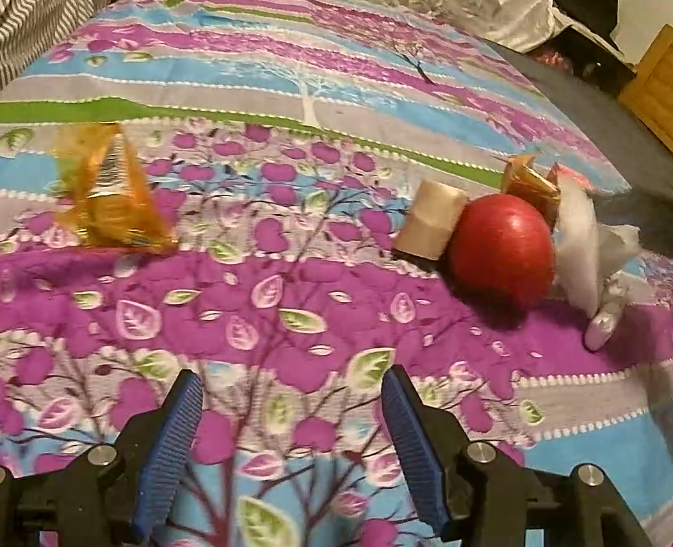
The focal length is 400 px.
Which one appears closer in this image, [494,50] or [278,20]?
[278,20]

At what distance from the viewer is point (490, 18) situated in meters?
1.24

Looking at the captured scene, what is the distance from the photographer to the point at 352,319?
20.6cm

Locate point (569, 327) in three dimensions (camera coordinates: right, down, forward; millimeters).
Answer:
(178, 39, 259)

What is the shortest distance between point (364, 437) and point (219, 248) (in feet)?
0.42

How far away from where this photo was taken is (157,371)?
0.15 meters

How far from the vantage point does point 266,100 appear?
1.141ft

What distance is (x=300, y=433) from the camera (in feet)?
0.52

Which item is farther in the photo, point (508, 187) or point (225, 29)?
point (225, 29)

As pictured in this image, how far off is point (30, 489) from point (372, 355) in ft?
0.53

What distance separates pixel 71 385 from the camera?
0.14 meters

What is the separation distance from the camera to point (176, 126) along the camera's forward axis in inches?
11.16

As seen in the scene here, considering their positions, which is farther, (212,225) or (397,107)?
(397,107)

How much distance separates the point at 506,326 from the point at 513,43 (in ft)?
4.88

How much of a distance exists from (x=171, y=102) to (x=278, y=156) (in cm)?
12.2

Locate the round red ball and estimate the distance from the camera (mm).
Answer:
(504, 251), 216 mm

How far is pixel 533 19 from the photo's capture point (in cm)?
119.6

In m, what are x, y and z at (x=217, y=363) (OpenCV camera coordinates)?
(-0.053, 0.040, 0.168)
